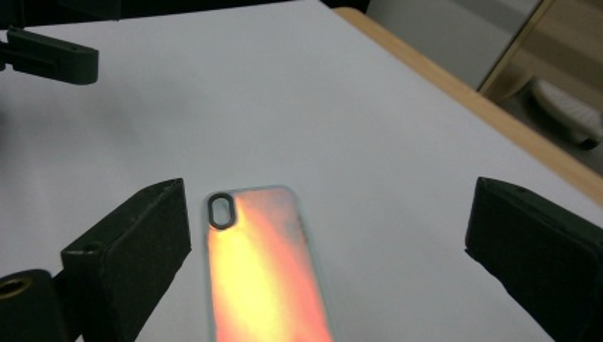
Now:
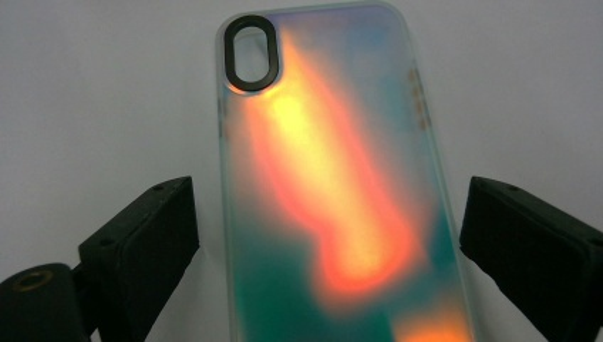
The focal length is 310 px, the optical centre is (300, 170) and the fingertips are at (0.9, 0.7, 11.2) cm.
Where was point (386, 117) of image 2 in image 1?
[287, 239]
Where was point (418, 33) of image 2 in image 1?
[301, 198]
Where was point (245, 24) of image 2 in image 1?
[218, 197]
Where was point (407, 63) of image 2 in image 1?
[296, 213]
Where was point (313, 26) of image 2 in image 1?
[251, 197]
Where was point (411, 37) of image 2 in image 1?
[298, 200]
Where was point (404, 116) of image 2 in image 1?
[296, 238]
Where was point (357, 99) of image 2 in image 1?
[273, 231]
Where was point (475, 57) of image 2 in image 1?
[330, 208]
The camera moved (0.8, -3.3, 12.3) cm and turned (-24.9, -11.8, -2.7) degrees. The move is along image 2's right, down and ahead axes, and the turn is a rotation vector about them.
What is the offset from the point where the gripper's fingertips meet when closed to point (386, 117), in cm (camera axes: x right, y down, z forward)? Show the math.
Match in image 1: (287, 239)
Lens distortion: small
Corrected for the turn = (287, 239) rotated by (24.9, 11.8, 2.7) degrees = (352, 103)
Parallax in x = 352 - 386 = -34 px
Pixels from centre = 352 - 300 = 52 px
Depth = (focal length * move right - pixels from centre * move ahead) / parallax = (310 * 0.8 - 52 * 12.3) / (-34) = (248 - 639.6) / (-34) = -391.6 / (-34) = 11.5 cm
Right of the camera = (x - centre x) * depth / focal length = (386 - 300) * 11.5 / 310 = 3.2 cm
Down from the camera = (y - centre y) * depth / focal length = (117 - 170) * 11.5 / 310 = -2.0 cm
Offset = (right, down, depth) - fingertips = (3.2, -2.0, 11.5) - (0.9, 0.7, 11.2) = (2.3, -2.7, 0.3) cm
Between the fingers? no
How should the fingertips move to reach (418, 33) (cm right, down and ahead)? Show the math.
Match in image 1: (301, 198)
Lens distortion: small
Corrected for the turn = (301, 198) rotated by (24.9, 11.8, 2.7) degrees = (371, 59)
Parallax in x = 371 - 418 = -47 px
Pixels from centre = 371 - 300 = 71 px
Depth = (focal length * move right - pixels from centre * move ahead) / parallax = (310 * 0.8 - 71 * 12.3) / (-47) = (248 - 873.3) / (-47) = -625.3 / (-47) = 13.3 cm
Right of the camera = (x - centre x) * depth / focal length = (418 - 300) * 13.3 / 310 = 5.1 cm
Down from the camera = (y - centre y) * depth / focal length = (33 - 170) * 13.3 / 310 = -5.9 cm
Offset = (right, down, depth) - fingertips = (5.1, -5.9, 13.3) - (0.9, 0.7, 11.2) = (4.2, -6.6, 2.1) cm
Between the fingers? no
